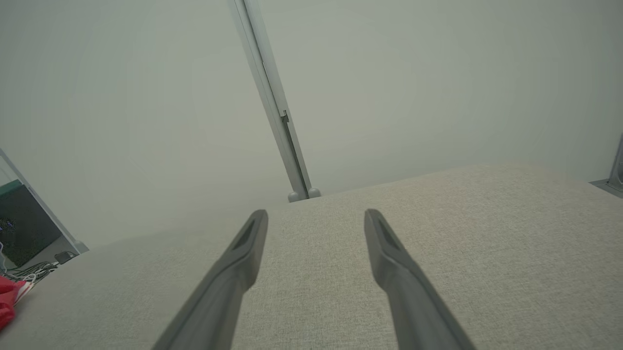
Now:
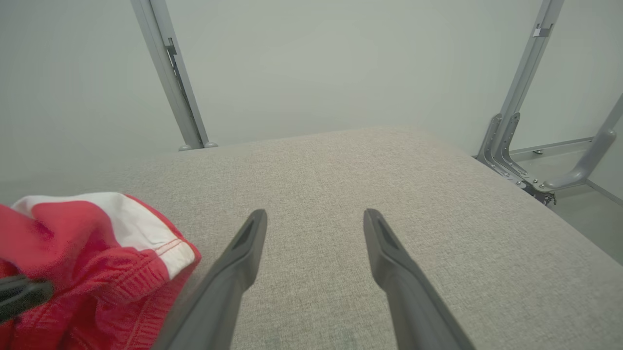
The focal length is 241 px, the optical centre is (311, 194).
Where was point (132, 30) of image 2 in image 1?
[257, 109]
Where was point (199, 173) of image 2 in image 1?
[324, 221]
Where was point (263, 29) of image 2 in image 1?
[357, 90]
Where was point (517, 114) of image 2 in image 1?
out of view
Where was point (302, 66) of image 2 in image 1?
[393, 114]
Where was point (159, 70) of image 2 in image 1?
[275, 135]
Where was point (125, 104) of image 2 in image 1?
[251, 164]
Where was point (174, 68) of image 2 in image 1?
[286, 132]
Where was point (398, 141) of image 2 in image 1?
[511, 179]
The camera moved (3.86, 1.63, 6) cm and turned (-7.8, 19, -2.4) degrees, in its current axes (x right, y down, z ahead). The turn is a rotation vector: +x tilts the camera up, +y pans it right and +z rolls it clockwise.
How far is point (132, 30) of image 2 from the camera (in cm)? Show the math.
In image 1: (257, 109)
Lens distortion: too large to triangulate
Estimated depth ≈ 51.0 cm
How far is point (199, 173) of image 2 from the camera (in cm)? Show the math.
In image 1: (324, 221)
Lens distortion: small
Without the rotation = (324, 221) rotated by (7.8, -19, 2.4) degrees = (242, 187)
Shift in x = 242 - 199 = 43 px
Pixels from centre = 242 - 311 = -69 px
Depth = (focal length · move right - pixels from centre · move ahead) / shift = (241 · 3.86 - (-69) · 6) / 43 = (930.26 - (-414)) / 43 = 1344.26 / 43 = 31.3 cm
